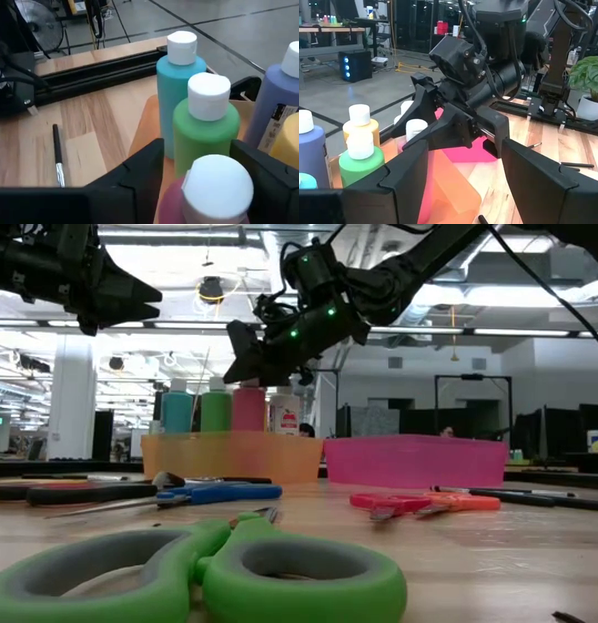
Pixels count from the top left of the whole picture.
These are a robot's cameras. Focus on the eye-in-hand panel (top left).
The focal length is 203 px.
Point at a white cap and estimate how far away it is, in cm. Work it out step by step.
Position in the image: (216, 183)
Edges: (182, 189), (253, 189)
Size in the image = 253 - 182 = 71 px
True size ≈ 2.7 cm
Depth = focal length × true size / size in the image = 203 × 2.7 / 71 = 7.7 cm
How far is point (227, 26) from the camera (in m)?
3.008
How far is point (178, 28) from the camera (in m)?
2.930
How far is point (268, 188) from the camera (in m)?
0.068
